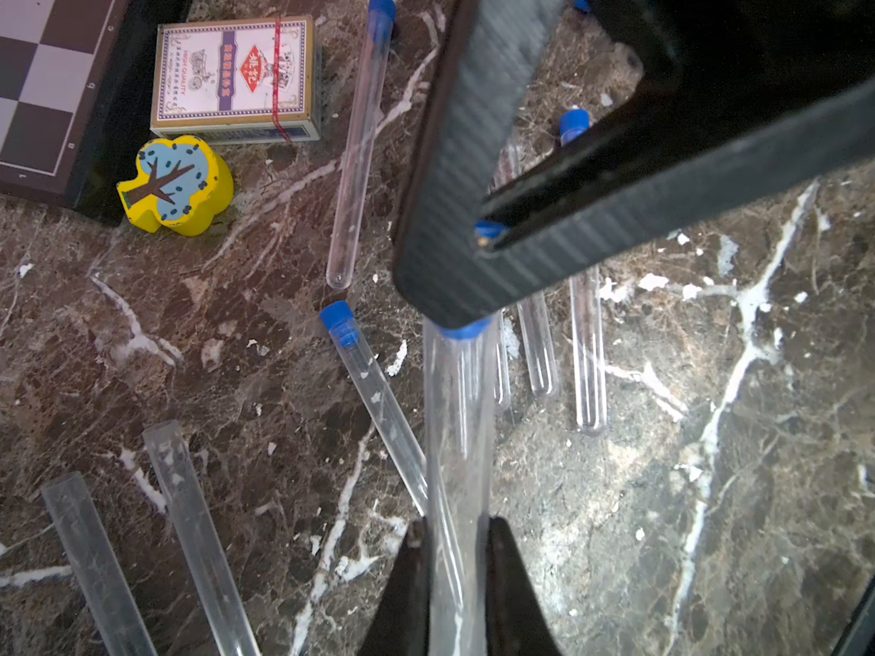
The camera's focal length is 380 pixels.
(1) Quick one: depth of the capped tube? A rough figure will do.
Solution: Approximately 190mm
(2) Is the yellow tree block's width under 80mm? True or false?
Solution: True
